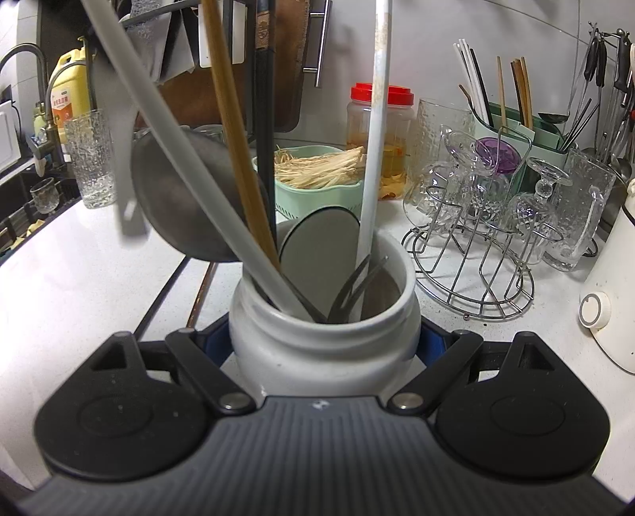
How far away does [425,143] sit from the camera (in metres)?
0.38

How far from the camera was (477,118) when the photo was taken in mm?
333

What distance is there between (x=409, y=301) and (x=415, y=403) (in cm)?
4.2

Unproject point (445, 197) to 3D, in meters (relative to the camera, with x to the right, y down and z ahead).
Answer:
(0.132, -0.049, 0.290)

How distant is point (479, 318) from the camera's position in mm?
246

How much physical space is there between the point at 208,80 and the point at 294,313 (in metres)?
0.46

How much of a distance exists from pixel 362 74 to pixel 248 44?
18.9 cm

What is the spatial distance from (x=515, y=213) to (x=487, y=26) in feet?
1.05

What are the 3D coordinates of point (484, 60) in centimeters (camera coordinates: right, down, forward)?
(26.3, -29.6, 35.1)

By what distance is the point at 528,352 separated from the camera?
7.0 cm

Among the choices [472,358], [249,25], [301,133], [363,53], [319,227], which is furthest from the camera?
[301,133]

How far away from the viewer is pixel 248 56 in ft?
1.15

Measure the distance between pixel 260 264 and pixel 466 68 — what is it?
0.39 meters

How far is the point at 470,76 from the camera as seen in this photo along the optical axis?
0.987 feet

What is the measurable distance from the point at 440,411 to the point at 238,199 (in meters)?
0.07

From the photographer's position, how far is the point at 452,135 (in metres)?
0.34

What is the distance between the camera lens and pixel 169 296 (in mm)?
250

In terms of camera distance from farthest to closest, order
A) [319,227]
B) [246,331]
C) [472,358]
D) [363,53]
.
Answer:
1. [363,53]
2. [319,227]
3. [246,331]
4. [472,358]

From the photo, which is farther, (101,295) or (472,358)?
(101,295)

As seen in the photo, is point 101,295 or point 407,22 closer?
point 101,295

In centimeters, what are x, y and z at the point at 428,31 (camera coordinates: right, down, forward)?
(16.8, -33.4, 35.1)

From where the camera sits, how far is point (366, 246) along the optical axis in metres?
0.12

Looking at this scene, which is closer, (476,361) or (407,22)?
(476,361)
